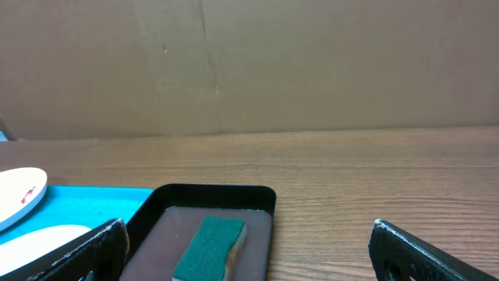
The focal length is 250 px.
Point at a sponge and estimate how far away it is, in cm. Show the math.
Position in the image: (207, 262)
Edges: (190, 243), (234, 261)
Size in the image = sqrt((234 - 190)^2 + (261 - 243)^2) = 48 px
Actual size: about 5.5 cm
Depth = focal length * actual size / size in the image = 250 * 5.5 / 48 = 28.6 cm
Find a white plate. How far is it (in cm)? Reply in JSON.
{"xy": [23, 180], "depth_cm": 49.2}
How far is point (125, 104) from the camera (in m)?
0.665
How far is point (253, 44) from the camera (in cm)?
54.2
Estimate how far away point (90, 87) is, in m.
0.661
